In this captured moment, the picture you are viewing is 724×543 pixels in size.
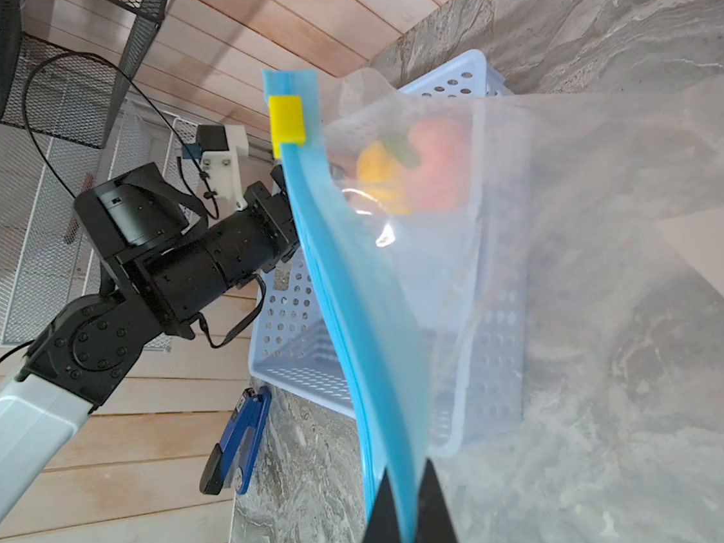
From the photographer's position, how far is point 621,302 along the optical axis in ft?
0.87

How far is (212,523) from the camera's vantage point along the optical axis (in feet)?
2.58

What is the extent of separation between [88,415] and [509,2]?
0.48m

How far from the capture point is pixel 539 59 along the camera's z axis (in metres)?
0.34

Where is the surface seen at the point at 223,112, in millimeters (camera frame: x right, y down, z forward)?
(-239, -264, 776)

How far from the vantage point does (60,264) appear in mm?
638

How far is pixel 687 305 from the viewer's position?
23.3 centimetres

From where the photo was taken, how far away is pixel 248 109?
0.75 meters

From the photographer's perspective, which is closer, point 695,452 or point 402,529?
point 402,529

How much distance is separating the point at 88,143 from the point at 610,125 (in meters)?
0.63

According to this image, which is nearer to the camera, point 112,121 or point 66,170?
point 112,121

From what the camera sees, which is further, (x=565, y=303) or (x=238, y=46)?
(x=238, y=46)

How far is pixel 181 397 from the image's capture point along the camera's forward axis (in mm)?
768

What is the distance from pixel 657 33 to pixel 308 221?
0.30 m

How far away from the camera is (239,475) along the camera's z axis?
2.258 feet

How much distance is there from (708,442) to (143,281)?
0.39 meters

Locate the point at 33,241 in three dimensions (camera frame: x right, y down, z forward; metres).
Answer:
(-0.426, -0.040, 0.624)
